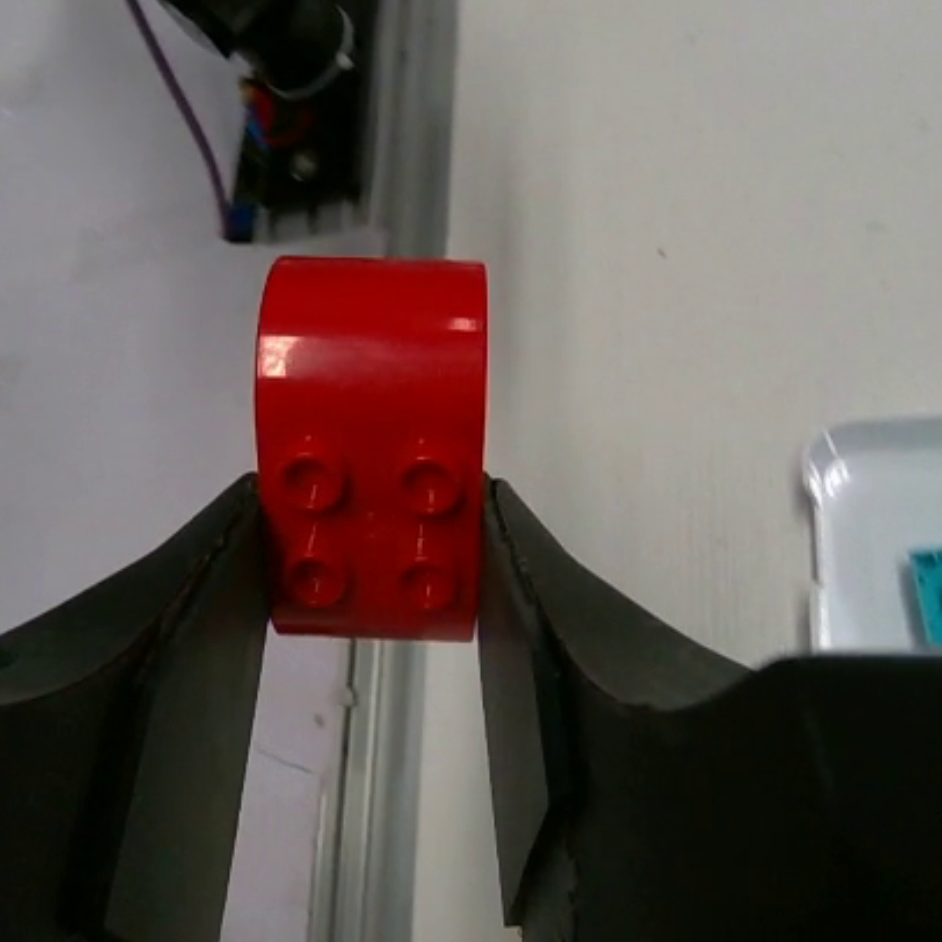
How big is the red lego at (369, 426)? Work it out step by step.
Actual size: about 5.5 cm
Edge pixels: (365, 637), (373, 264)
Size in the image = sqrt((373 - 365)^2 + (637 - 264)^2) = 373 px
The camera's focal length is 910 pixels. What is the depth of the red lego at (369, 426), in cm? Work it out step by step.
Distance = focal length * actual size / size in the image = 910 * 5.5 / 373 = 13.4 cm
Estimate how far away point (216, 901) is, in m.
0.106
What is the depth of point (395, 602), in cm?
13.3
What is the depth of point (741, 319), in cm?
38.7
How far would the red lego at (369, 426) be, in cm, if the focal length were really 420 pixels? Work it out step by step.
Distance = focal length * actual size / size in the image = 420 * 5.5 / 373 = 6.2 cm
